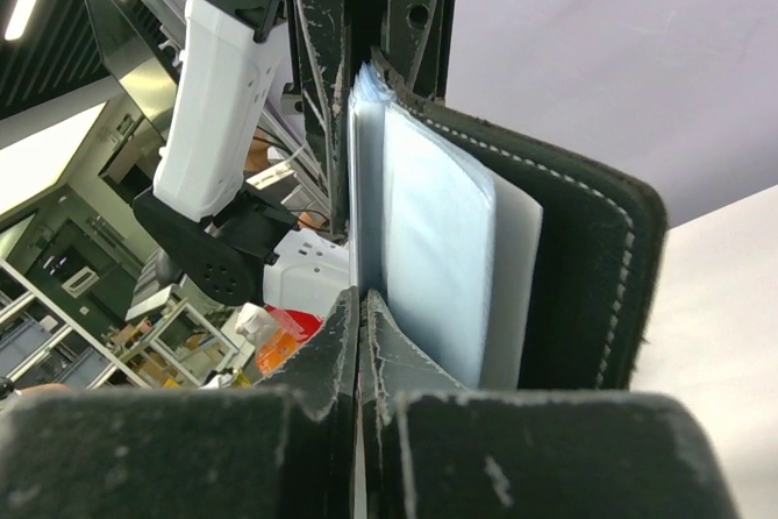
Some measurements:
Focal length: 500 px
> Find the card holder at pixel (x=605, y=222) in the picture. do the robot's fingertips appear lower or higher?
lower
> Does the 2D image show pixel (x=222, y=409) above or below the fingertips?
below
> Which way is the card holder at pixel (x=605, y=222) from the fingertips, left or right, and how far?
right 3.9 centimeters
